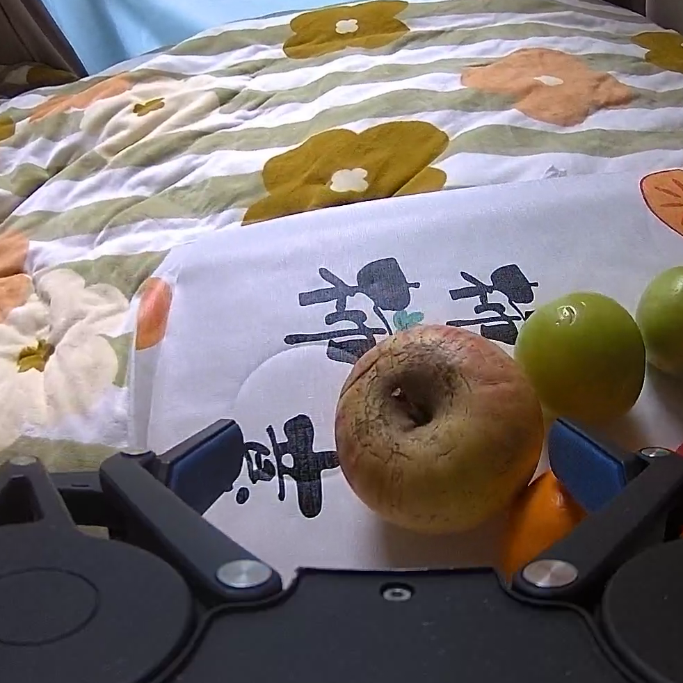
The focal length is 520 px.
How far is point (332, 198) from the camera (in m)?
0.641
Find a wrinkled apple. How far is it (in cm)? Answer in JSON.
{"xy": [439, 428], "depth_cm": 15.5}
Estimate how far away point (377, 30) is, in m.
0.984
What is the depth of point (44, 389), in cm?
46.9
